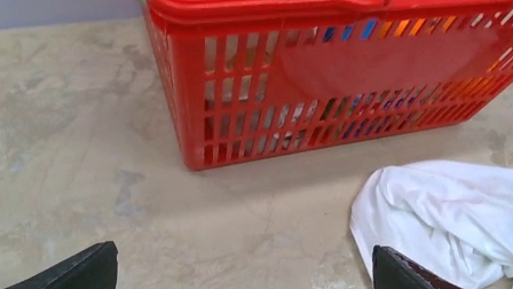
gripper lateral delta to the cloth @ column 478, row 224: right 0.233 metres
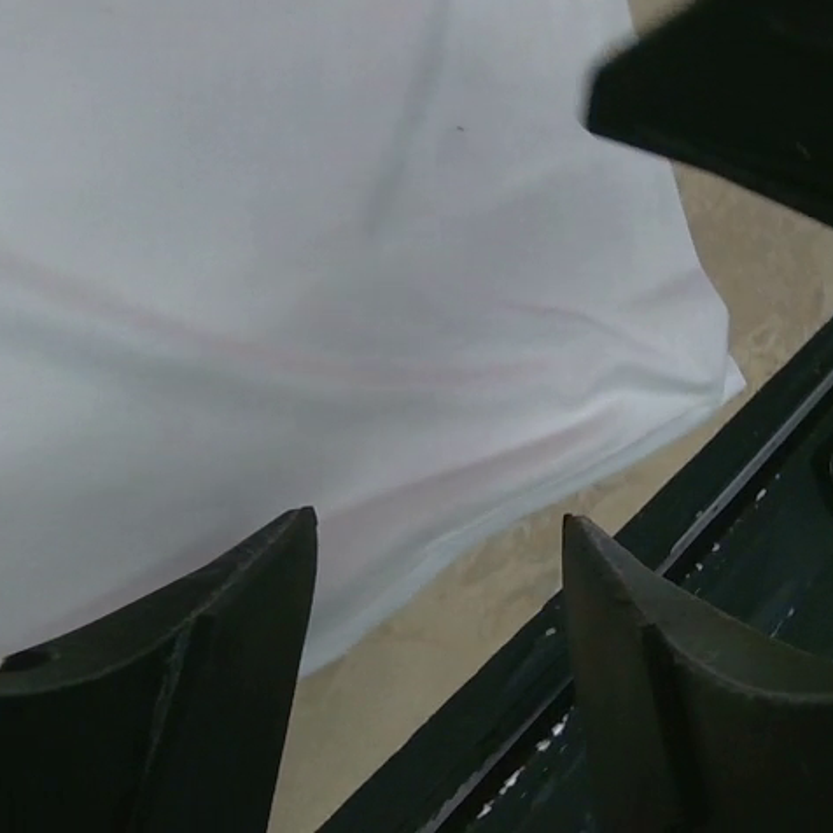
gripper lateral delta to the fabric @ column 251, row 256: left 0.055 metres
